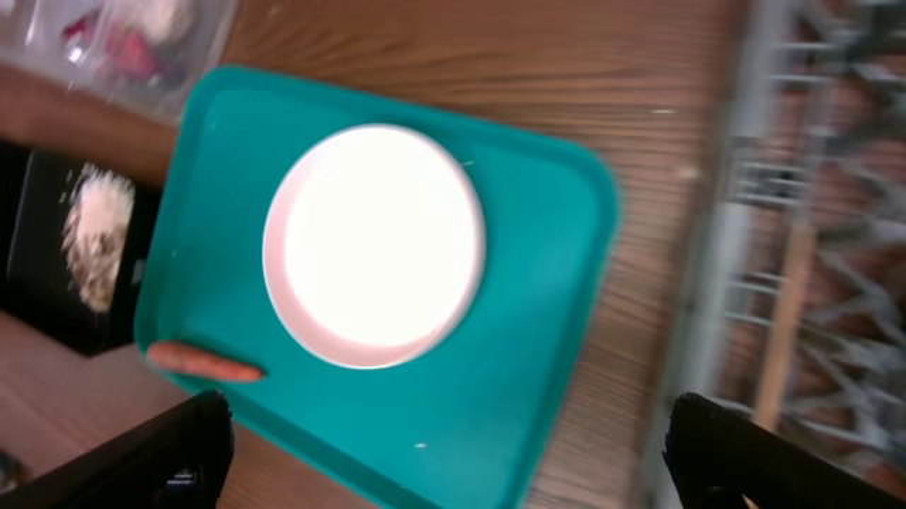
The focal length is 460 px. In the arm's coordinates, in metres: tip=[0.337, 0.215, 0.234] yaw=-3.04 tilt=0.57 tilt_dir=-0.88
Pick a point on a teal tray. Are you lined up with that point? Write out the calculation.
Teal tray: at (426, 430)
Going straight down, the gripper lands at: (567, 315)
Error right in the picture ≈ -0.107 m
Error up in the picture ≈ -0.095 m
Picture right, in the arm's axes = (cos(yaw), sin(yaw)) = (cos(-3.04), sin(-3.04)) = (-0.995, -0.101)
Picture up, in the arm's axes = (-sin(yaw), cos(yaw)) = (0.101, -0.995)
Move = error right × picture right + error up × picture up = -0.107 × (-0.995, -0.101) + (-0.095) × (0.101, -0.995) = (0.097, 0.105) m
Target = tip + move = (0.337, 0.215) + (0.097, 0.105) = (0.434, 0.320) m
Length of the move = √(0.097² + 0.105²) = 0.143 m
Lined up (within 0.02 m)? 0.143 ≥ 0.02, so no
